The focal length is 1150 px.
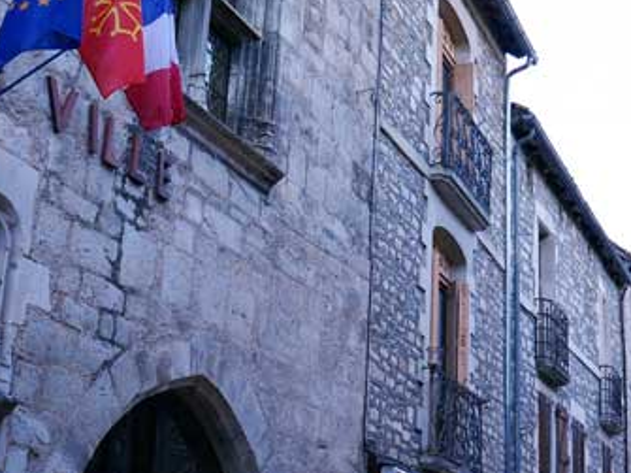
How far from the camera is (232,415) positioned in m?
6.69

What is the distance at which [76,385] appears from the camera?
5358mm

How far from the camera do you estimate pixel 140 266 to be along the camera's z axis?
19.5 feet

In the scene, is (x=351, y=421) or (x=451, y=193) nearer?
(x=351, y=421)

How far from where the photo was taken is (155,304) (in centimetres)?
605

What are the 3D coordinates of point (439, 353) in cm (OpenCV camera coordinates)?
(113, 107, 1077)

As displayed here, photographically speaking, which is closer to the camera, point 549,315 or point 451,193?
point 451,193

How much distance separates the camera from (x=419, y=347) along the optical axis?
32.2 feet

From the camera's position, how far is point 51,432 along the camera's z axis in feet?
16.9

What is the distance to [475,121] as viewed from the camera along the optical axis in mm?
12325

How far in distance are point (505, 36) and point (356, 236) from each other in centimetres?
575

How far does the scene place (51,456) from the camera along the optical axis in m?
5.14

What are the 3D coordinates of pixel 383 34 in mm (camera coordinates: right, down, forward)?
(561, -1683, 9675)

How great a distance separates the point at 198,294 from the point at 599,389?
13.0 meters

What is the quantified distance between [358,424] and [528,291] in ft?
20.4

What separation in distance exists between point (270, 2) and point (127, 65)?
2884 mm

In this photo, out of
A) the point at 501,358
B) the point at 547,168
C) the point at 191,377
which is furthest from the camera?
the point at 547,168

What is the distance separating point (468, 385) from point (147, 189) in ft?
19.4

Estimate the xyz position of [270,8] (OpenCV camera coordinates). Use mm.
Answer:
(-300, -1510, 7609)

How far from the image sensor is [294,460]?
7341mm

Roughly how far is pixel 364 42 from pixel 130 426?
4020 millimetres

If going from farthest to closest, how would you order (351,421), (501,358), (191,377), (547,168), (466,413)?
(547,168)
(501,358)
(466,413)
(351,421)
(191,377)

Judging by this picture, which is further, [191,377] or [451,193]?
[451,193]
